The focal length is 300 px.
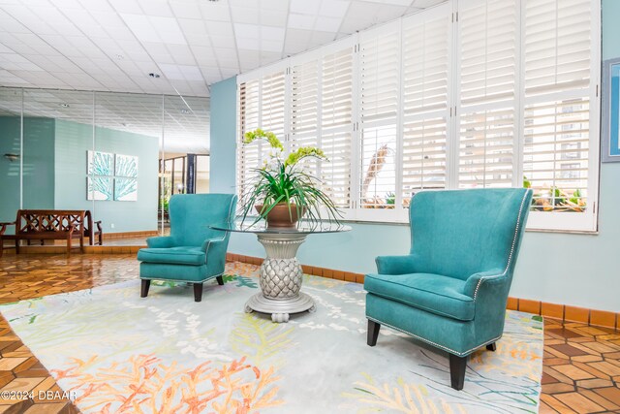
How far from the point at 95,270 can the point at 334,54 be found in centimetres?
405

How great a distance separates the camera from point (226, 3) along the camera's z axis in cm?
302

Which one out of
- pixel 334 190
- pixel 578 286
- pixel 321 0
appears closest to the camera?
pixel 578 286

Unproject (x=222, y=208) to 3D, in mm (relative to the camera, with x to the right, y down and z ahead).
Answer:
(-894, 20, 3107)

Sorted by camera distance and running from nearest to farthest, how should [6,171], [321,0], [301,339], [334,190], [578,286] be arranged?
[301,339] < [578,286] < [321,0] < [334,190] < [6,171]

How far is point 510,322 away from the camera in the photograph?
229cm

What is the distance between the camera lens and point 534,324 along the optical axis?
2.25 meters

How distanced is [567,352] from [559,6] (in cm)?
251

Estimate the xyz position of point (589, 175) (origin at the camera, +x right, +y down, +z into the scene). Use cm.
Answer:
(207, -23, 226)

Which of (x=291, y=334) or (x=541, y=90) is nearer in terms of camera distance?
(x=291, y=334)

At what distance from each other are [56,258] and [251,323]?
4432 mm

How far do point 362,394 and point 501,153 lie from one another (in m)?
2.23

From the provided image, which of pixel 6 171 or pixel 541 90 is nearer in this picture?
pixel 541 90

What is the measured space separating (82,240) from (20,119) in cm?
325

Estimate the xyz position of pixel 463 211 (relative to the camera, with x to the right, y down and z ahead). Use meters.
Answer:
(0.98, 0.03, 1.95)

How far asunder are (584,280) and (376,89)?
247 cm

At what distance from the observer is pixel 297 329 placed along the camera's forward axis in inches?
83.0

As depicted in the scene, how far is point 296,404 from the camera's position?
1.29 m

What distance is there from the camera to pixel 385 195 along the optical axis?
10.6ft

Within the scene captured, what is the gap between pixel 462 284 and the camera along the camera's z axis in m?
1.68

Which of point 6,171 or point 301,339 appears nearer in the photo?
point 301,339

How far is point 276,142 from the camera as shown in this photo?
2398mm

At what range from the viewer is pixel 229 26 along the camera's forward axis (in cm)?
340
